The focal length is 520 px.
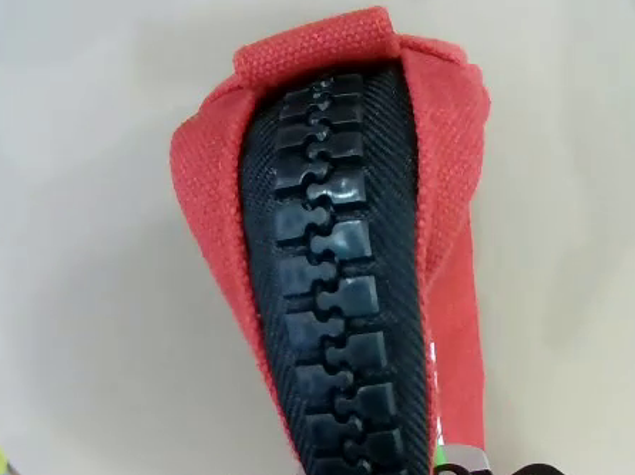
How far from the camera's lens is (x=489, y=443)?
0.650 feet

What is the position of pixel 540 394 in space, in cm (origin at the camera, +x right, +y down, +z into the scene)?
(9.2, 6.4, 19.3)

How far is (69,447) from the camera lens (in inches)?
7.73

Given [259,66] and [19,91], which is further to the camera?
[19,91]

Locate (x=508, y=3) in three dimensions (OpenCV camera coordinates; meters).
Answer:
(0.064, -0.081, 0.156)

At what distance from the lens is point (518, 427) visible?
0.197 metres

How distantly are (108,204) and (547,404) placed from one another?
0.190m

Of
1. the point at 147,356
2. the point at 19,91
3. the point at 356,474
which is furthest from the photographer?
the point at 147,356

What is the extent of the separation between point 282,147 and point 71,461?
19.6 centimetres

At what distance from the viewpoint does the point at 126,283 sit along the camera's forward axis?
0.587 feet

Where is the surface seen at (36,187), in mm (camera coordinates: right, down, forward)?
(-103, -20, 169)

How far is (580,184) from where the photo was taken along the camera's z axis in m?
0.172

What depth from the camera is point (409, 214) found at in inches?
2.93

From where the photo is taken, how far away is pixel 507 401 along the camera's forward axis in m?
0.193

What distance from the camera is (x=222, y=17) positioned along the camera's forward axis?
15.7 cm

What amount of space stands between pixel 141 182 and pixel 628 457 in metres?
0.248

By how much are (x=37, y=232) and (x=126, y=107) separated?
2.27 inches

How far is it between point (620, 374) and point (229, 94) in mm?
196

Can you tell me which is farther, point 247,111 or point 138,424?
point 138,424

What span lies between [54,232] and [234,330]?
0.076 metres

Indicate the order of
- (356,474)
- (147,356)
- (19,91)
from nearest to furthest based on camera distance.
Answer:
1. (356,474)
2. (19,91)
3. (147,356)

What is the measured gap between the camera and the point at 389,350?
0.071m

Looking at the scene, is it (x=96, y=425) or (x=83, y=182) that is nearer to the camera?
(x=83, y=182)
